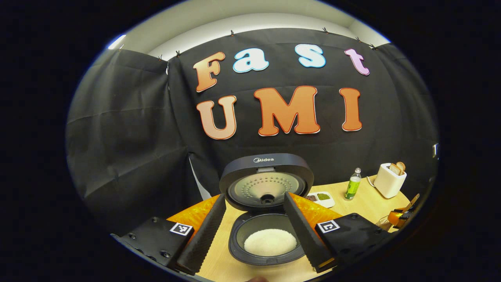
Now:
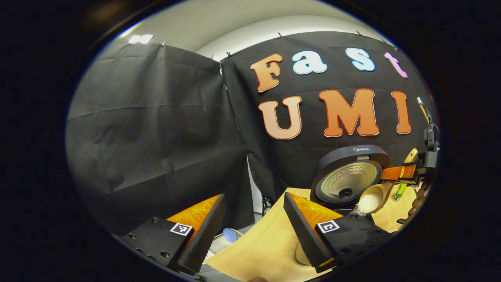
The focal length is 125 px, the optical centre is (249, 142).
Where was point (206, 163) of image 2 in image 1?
[147, 167]
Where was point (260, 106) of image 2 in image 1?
[197, 106]
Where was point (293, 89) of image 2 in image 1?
[230, 88]
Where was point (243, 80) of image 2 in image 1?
[185, 80]
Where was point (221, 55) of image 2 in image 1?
[171, 54]
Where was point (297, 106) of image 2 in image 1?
[232, 106]
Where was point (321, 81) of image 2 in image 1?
[260, 79]
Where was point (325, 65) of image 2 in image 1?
[266, 63]
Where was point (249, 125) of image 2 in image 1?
[188, 125]
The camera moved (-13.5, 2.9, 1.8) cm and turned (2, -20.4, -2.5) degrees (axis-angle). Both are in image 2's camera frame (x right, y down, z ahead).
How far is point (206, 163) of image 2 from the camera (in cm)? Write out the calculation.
Same point in image 1: (147, 167)
Lens distortion: too large to triangulate
Depth by eye: about 71.0 cm
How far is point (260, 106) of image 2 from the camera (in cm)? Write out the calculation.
Same point in image 1: (197, 106)
Lens distortion: too large to triangulate
Depth by eye: about 93.7 cm
